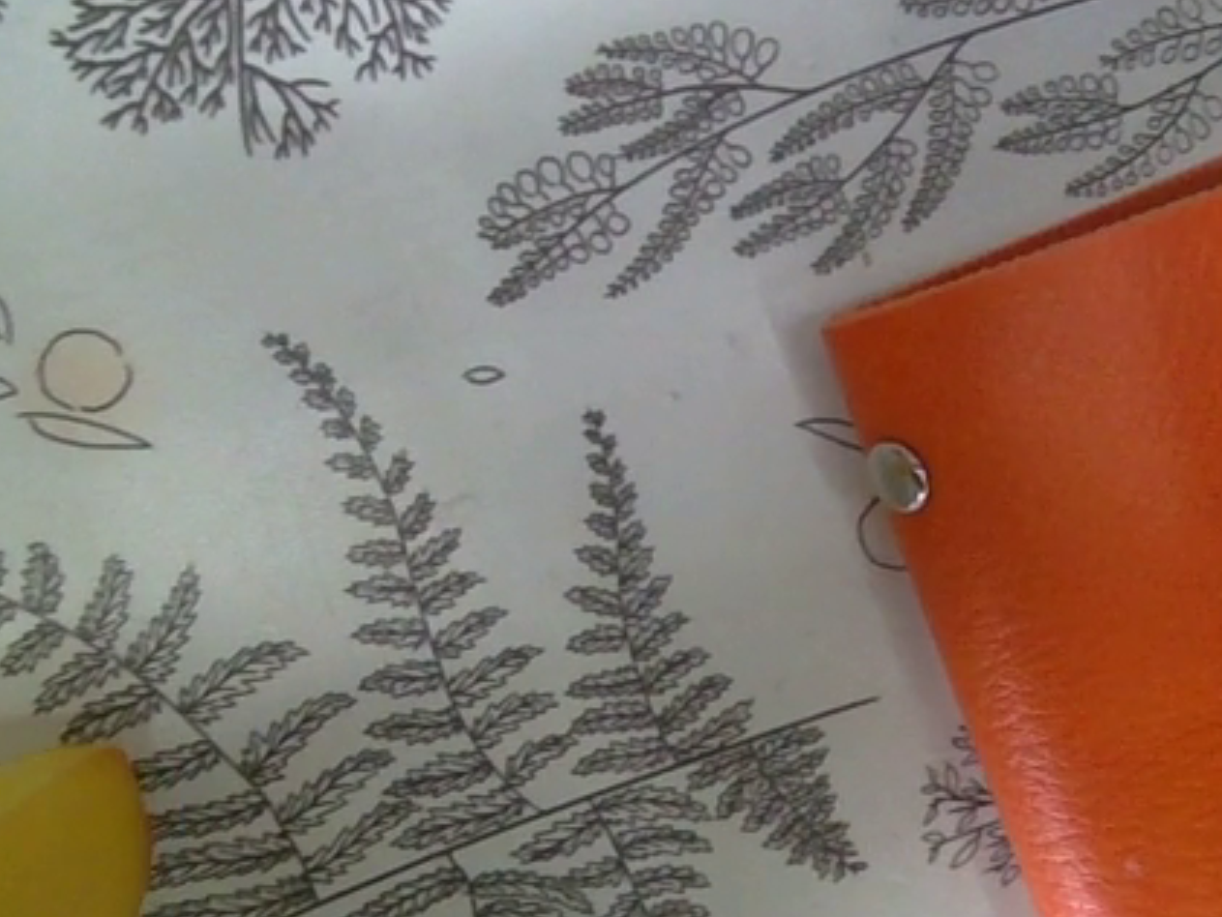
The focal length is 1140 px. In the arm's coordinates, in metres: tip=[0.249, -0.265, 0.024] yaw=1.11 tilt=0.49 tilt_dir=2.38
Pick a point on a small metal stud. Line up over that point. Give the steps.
Small metal stud: at (895, 471)
Spot straight below the gripper: (687, 757)
Gap right in the image ≈ 0.017 m
Gap up in the image ≈ 0.026 m
Image right, in the arm's axes = (cos(yaw), sin(yaw)) = (cos(1.11), sin(1.11)) = (0.445, 0.896)
Image up, in the arm's axes = (-sin(yaw), cos(yaw)) = (-0.896, 0.445)
Move = gap right * image right + gap up * image up = 0.017 * (0.445, 0.896) + 0.026 * (-0.896, 0.445) = (-0.016, 0.027) m
New position = tip + move = (0.249, -0.265) + (-0.016, 0.027) = (0.233, -0.238) m
Distance to move = sqrt((-0.016)^2 + 0.027^2) = 0.031 m
Lined up already (within 0.02 m)? 0.031 >= 0.02, so no
